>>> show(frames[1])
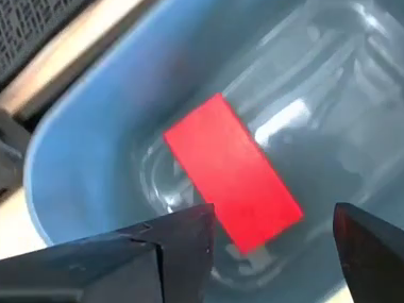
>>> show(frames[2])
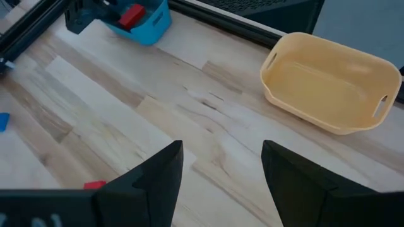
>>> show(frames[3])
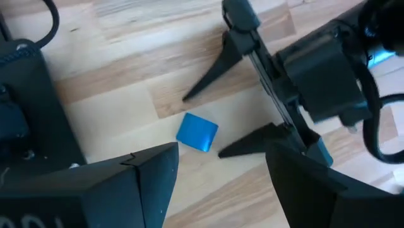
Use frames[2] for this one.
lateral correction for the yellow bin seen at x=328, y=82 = right
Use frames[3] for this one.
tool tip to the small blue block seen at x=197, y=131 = 0.10 m
